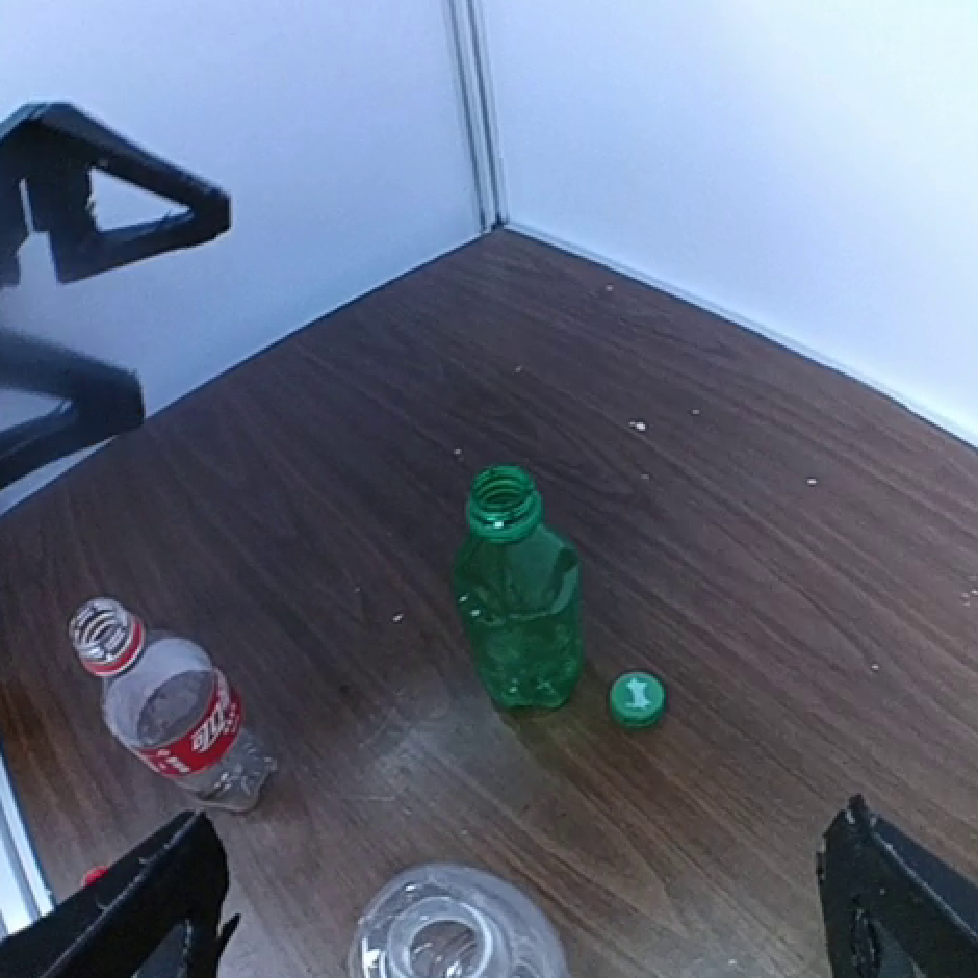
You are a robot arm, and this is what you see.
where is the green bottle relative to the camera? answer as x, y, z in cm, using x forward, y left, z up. (30.0, -0.1, -3.7)
